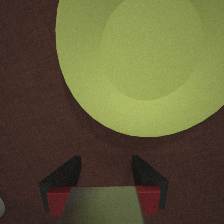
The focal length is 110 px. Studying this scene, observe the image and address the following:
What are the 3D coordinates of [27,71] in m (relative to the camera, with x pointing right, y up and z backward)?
(-0.092, 0.044, -0.118)

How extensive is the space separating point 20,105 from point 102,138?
0.105 meters

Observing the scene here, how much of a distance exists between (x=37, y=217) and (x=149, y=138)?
23.9 cm

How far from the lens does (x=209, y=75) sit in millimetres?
100

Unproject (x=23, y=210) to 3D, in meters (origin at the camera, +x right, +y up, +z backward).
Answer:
(-0.152, -0.170, -0.189)

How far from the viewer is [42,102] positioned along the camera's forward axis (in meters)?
0.128

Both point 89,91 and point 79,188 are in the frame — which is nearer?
point 79,188

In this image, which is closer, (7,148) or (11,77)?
(11,77)

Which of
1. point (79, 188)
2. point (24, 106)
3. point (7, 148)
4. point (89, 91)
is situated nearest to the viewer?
point (79, 188)

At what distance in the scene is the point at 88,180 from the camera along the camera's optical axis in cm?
15.9

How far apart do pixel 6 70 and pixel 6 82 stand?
0.044ft

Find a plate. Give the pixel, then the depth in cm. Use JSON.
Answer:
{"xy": [143, 61], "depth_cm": 10.5}

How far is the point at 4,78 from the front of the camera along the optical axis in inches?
4.80

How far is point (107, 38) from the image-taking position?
0.101 metres

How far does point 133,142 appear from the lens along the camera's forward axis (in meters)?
0.136

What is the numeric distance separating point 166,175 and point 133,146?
0.064 m

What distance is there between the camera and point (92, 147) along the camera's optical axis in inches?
5.59

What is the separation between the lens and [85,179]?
0.521ft
